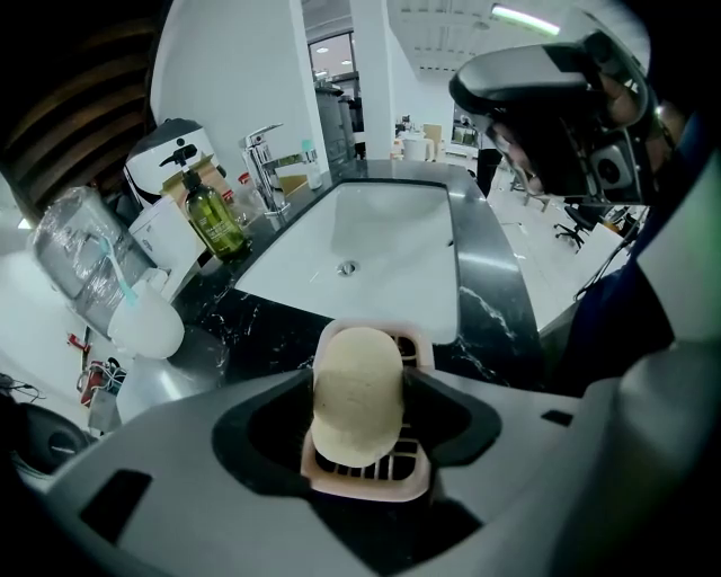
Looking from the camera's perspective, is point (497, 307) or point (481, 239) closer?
point (497, 307)

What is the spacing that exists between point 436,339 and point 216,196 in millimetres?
345

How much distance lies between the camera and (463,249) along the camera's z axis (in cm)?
20.7

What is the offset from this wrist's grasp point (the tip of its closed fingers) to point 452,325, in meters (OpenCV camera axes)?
(0.083, -0.016, 0.045)

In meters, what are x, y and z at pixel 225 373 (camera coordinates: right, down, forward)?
(-0.132, 0.085, 0.131)

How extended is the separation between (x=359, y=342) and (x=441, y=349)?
80 millimetres

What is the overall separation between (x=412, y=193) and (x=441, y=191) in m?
0.07

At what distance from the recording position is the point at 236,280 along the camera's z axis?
226 mm

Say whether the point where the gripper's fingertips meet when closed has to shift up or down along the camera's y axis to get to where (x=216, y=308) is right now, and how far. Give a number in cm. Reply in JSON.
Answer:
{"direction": "up", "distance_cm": 2.5}

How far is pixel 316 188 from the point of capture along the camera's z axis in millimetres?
421

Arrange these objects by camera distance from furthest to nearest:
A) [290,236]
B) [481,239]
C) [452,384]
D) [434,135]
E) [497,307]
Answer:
[434,135] > [290,236] > [481,239] > [497,307] > [452,384]

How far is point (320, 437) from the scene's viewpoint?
7.9cm

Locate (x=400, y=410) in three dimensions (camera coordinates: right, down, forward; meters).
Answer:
(0.023, 0.071, 0.084)

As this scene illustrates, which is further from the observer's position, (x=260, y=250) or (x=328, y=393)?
(x=260, y=250)

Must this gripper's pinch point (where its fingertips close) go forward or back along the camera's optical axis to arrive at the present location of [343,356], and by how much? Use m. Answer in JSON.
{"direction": "back", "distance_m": 0.019}

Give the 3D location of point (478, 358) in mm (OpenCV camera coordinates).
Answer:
(99, 60, 120)

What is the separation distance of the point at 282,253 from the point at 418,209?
306 millimetres

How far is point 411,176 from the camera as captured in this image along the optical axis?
0.43 meters

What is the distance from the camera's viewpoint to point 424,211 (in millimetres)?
350

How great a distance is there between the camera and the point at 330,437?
0.254 ft

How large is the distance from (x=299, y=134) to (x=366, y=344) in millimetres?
1070

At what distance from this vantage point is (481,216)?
0.847 ft

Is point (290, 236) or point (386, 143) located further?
point (386, 143)

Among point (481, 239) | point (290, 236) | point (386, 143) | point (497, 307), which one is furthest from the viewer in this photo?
point (386, 143)

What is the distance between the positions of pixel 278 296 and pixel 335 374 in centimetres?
21.0

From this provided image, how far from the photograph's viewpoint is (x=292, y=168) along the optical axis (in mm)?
841

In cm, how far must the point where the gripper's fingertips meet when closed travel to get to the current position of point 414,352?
3.9
